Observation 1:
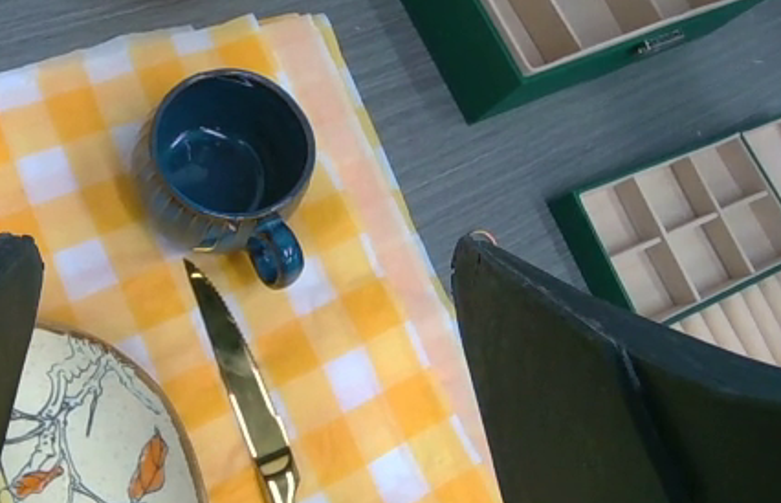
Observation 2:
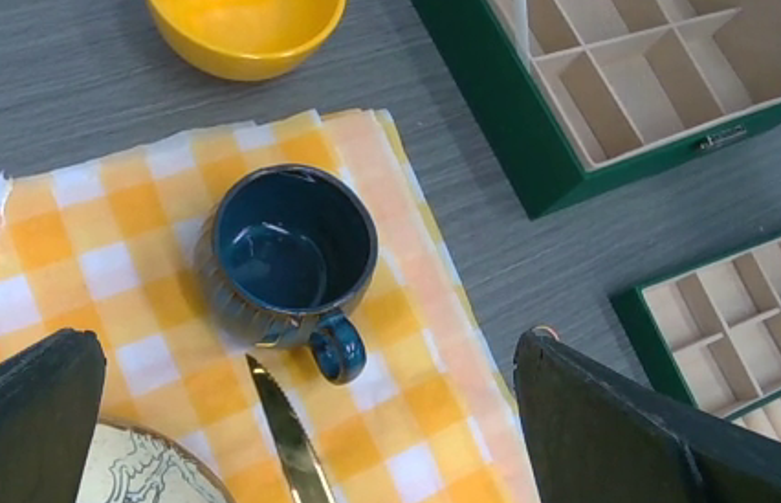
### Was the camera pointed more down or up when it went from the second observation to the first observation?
down

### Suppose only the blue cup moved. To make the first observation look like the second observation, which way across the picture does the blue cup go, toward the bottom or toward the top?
toward the bottom

